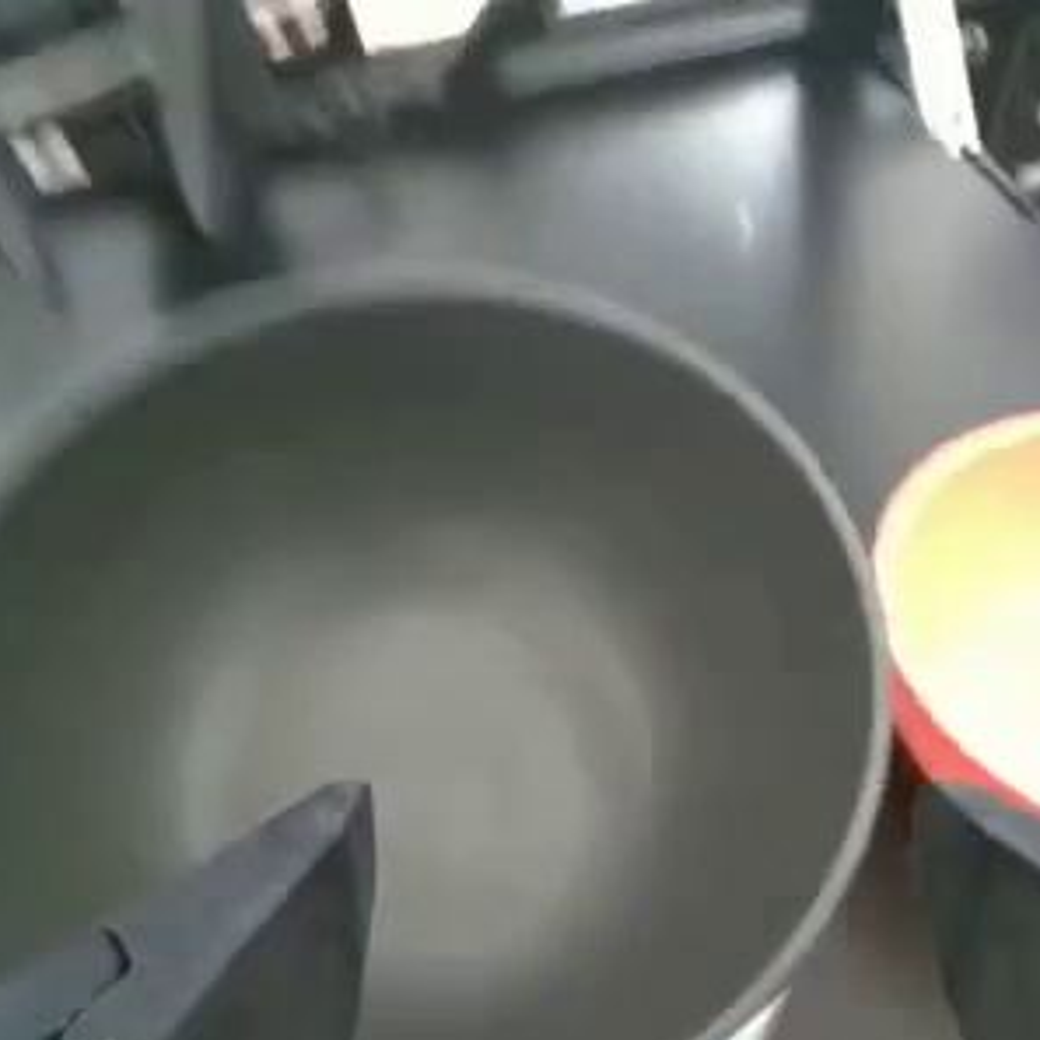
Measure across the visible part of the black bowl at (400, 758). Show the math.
True size ≈ 14.0 cm
Edge pixels: (4, 491), (826, 922)
Size in pixels = √((826 − 4)² + (922 − 491)²) = 928 px
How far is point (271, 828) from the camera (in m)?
0.09
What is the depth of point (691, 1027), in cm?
15.4
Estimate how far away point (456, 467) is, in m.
0.21
